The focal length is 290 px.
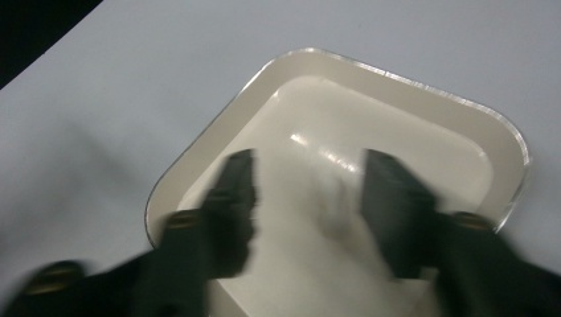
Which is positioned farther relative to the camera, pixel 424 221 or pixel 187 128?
pixel 187 128

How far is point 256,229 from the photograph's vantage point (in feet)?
0.510

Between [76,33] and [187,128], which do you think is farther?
[76,33]

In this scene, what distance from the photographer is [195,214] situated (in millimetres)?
73

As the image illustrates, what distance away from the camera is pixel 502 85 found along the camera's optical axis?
15.2 centimetres

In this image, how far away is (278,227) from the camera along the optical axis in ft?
0.499

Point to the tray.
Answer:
(396, 73)

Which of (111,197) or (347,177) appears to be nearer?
(347,177)

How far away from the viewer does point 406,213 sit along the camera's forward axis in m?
0.073

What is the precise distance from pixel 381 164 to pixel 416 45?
0.130m

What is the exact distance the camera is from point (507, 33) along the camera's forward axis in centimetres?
16.5

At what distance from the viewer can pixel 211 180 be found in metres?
0.179

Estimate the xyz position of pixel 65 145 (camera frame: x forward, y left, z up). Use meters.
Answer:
(0.247, 0.185, 0.012)

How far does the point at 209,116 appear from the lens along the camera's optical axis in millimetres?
209

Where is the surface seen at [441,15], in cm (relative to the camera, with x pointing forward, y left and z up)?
(18.7, -10.6, 9.5)

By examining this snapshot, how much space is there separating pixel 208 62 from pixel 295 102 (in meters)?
0.097

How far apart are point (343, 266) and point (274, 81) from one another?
0.123m

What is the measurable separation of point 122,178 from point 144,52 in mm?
139
